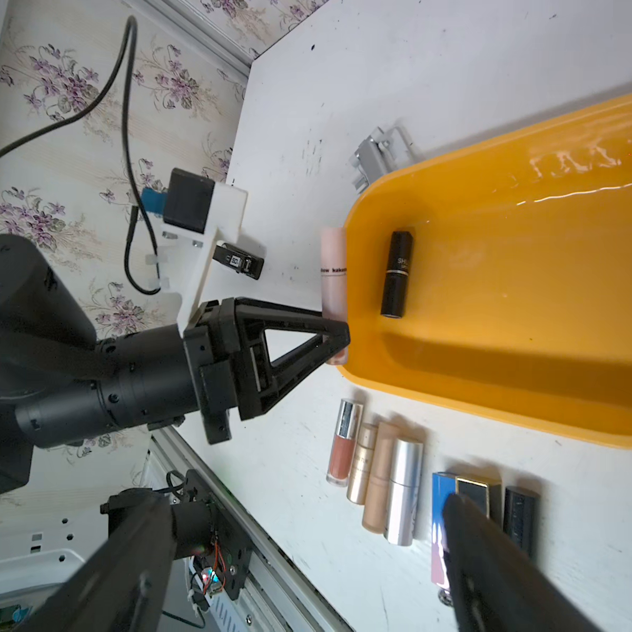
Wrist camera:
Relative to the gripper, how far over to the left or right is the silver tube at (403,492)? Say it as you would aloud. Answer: Eight centimetres right
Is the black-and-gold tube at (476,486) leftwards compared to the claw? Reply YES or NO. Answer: NO
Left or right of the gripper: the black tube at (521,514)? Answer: Right
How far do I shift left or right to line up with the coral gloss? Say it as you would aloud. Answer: Four centimetres right
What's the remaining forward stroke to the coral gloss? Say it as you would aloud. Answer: Nineteen centimetres
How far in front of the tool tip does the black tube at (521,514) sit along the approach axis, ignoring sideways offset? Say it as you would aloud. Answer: Eight centimetres
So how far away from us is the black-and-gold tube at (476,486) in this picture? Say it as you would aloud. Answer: Twenty-four centimetres
